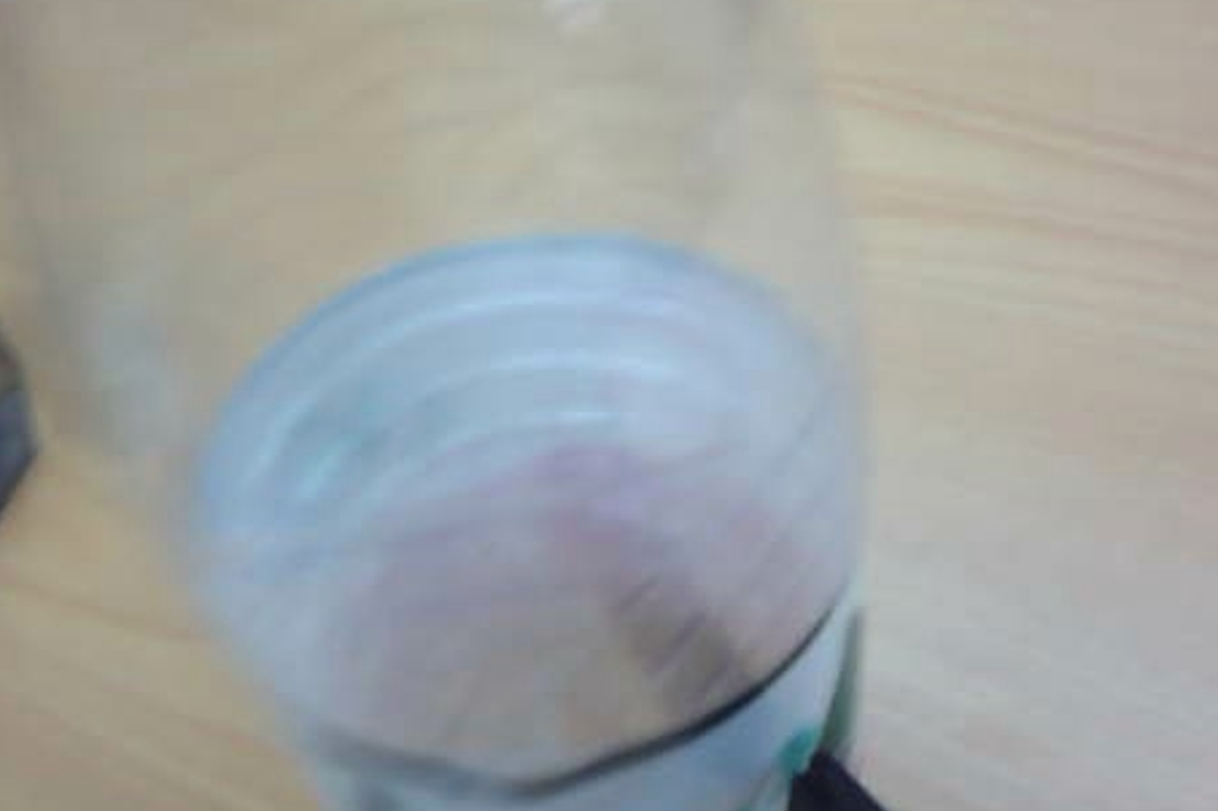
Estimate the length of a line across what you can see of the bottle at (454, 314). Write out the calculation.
Actual size: about 20.5 cm
Opposite edges: (82, 377), (840, 250)
Size in pixels = sqrt((840 - 82)^2 + (377 - 250)^2) = 769 px
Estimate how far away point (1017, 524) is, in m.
0.25
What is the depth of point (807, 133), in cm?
35.0
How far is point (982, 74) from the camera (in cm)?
35.4
